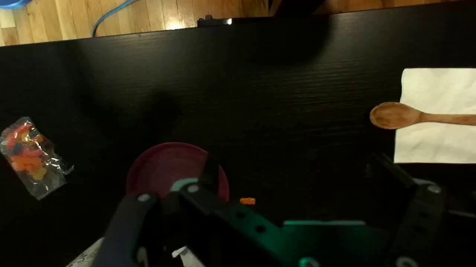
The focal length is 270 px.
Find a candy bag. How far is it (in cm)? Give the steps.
Location: (31, 160)
Edge pixels: (5, 128), (58, 187)
Apparent size = √((58 - 5)² + (187 - 128)²) = 79 px
Real size ≈ 14.1 cm
Depth = focal length × real size / apparent size = 270 × 14.1 / 79 = 48.2 cm
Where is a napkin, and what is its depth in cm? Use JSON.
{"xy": [435, 148], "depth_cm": 48.1}
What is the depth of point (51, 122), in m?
0.497
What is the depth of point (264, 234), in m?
0.083
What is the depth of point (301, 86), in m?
0.470
